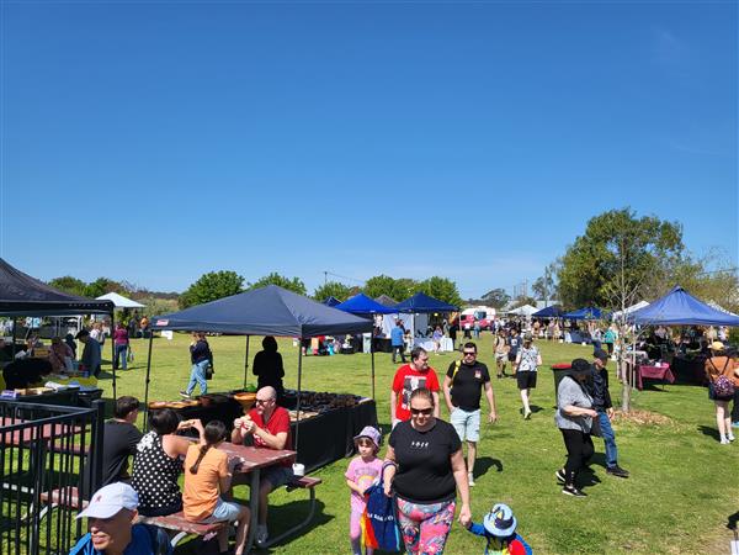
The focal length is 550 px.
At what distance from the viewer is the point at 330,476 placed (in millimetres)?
7445

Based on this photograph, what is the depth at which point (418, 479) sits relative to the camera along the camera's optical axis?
388 cm

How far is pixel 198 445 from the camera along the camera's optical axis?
15.2 ft

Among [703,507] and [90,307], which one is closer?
[703,507]

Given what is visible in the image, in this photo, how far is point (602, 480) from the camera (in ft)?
24.6

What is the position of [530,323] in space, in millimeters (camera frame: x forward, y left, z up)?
(51469, -14931, -4290)

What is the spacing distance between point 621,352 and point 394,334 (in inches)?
397

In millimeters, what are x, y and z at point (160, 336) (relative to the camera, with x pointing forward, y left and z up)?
(41312, 15566, -4362)

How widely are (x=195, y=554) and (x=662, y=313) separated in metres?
15.1

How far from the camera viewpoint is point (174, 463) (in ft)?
15.0

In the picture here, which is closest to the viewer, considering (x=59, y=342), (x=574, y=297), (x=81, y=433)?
(x=81, y=433)

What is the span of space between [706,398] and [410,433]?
13635 mm

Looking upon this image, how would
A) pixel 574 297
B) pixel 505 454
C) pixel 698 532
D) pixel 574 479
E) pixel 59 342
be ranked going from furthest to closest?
pixel 574 297 → pixel 59 342 → pixel 505 454 → pixel 574 479 → pixel 698 532

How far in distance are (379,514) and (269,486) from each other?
1.52 meters

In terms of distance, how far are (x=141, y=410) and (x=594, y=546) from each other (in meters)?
9.14

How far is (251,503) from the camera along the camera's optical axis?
5.20 metres

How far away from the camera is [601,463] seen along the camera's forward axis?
836cm

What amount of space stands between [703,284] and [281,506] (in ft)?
109

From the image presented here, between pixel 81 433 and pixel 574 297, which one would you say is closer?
pixel 81 433

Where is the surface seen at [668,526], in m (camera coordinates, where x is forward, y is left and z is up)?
(5.98, -3.23, -2.68)

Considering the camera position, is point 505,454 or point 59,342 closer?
point 505,454

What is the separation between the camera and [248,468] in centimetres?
496

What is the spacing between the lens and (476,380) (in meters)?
6.93
